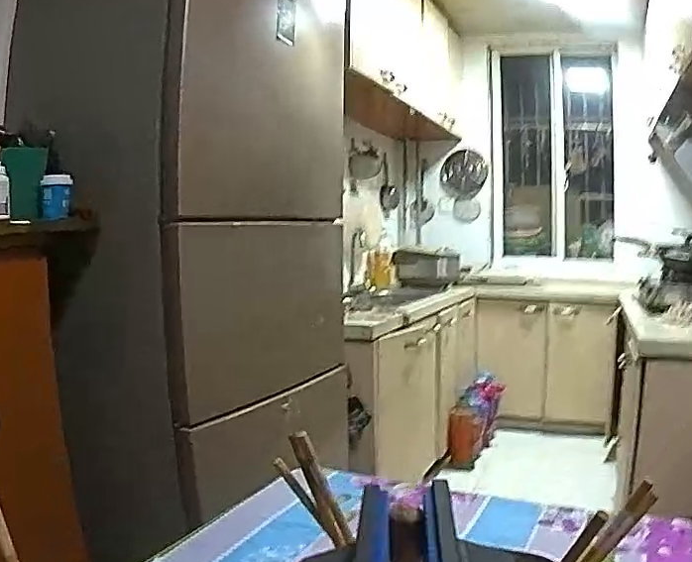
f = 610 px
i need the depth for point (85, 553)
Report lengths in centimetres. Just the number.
106
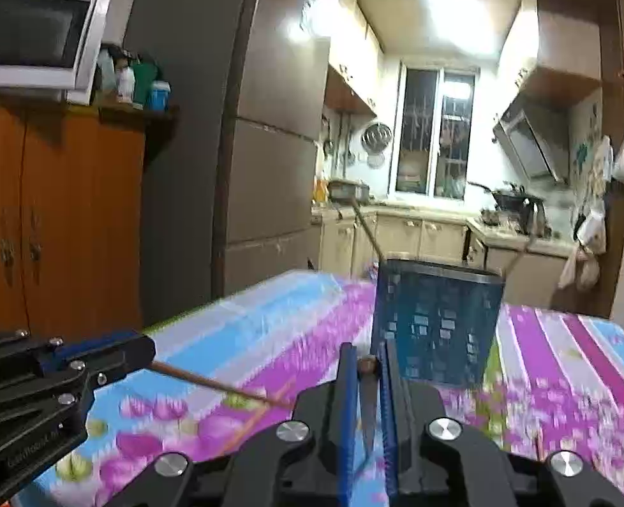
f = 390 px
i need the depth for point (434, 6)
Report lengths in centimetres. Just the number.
230
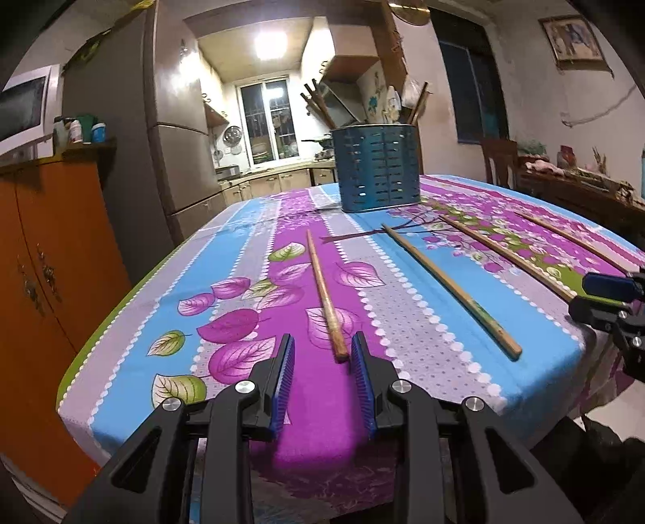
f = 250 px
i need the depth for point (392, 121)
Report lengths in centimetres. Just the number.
150
